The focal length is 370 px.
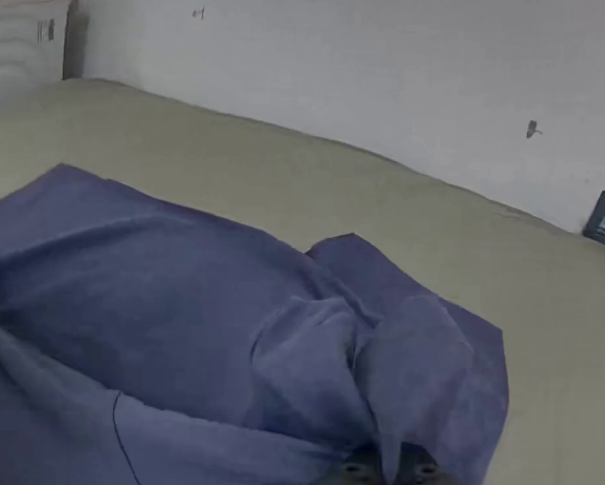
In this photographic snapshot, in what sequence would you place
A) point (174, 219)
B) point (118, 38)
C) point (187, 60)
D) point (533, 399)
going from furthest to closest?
point (118, 38), point (187, 60), point (174, 219), point (533, 399)

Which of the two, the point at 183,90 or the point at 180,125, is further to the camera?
the point at 183,90

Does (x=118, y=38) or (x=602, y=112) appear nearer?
(x=602, y=112)

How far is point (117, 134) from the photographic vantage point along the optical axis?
712 mm

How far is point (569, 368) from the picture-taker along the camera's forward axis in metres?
0.300

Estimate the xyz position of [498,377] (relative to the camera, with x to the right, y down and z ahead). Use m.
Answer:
(0.170, 0.119, 0.281)

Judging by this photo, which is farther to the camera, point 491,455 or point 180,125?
point 180,125

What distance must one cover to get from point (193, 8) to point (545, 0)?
0.964 meters

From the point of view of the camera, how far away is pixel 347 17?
32.47 inches

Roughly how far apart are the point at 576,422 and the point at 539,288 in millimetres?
238

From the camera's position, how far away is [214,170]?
60.6cm

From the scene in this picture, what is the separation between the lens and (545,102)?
2.242 ft

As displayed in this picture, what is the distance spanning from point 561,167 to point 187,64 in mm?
1102

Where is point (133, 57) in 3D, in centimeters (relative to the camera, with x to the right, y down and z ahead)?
(-63.2, -65.5, 117.8)

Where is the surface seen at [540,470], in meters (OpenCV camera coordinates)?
(0.171, 0.172, 0.202)

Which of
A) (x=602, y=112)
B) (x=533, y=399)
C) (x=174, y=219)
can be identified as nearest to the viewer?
(x=533, y=399)

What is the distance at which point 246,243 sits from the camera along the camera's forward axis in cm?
37.3

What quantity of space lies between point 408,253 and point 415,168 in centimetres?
48.8

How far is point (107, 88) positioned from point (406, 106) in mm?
984

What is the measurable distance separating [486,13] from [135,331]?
881mm

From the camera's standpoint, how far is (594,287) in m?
0.471

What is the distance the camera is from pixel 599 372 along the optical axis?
295 millimetres

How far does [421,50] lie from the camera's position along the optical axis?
2.543 ft
